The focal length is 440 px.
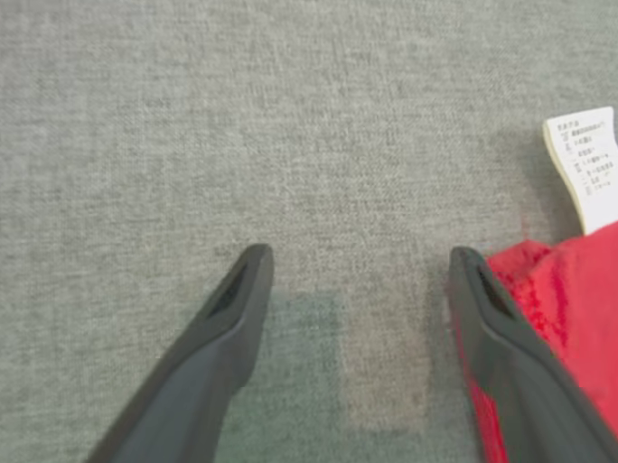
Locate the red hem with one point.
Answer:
(529, 285)

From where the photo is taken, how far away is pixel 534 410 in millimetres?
63

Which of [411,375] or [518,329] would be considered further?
[411,375]

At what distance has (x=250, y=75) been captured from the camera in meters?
0.12

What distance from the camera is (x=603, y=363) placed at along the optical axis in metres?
0.11

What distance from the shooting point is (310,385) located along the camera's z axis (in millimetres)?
102

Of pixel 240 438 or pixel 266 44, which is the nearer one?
pixel 240 438

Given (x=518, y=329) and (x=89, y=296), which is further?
(x=89, y=296)

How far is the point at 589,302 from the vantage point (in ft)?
0.36

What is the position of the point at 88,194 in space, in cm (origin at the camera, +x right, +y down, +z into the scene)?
(-5.1, -0.9, 10.6)

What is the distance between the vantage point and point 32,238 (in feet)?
0.33

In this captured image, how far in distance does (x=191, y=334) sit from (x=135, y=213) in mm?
39

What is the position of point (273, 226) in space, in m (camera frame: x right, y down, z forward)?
(-0.009, -0.002, 0.110)

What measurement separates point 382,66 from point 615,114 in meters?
0.08

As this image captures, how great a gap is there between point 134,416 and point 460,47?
5.11 inches

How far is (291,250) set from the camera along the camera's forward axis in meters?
0.11

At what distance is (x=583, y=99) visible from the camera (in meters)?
0.14

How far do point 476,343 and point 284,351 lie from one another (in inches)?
1.76
